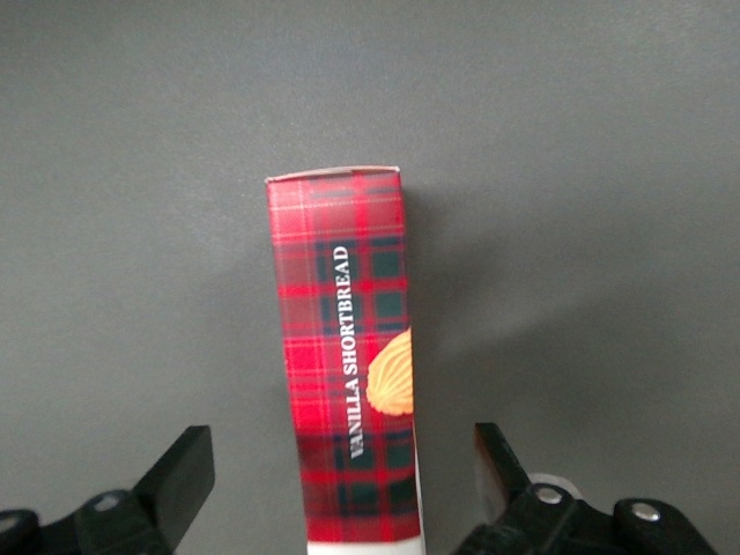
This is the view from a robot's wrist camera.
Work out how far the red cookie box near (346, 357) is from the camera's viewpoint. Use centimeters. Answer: It's about 13.8 cm away.
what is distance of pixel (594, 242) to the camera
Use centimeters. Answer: Roughly 22.5 cm.
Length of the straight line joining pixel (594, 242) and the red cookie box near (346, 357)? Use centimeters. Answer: My estimate is 15.5 cm.
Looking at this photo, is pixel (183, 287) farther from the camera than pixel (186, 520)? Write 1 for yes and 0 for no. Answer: 1
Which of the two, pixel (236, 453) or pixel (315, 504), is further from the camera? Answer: Pixel (236, 453) is further.
